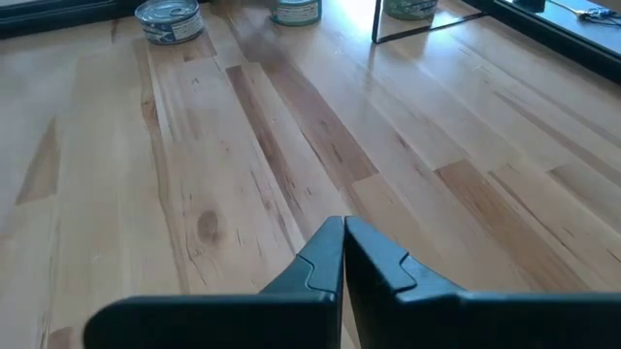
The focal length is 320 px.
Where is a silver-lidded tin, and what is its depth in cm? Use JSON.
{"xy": [169, 17], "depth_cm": 42.5}
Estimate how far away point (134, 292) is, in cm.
21.7
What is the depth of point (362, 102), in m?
0.351
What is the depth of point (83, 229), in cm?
25.0
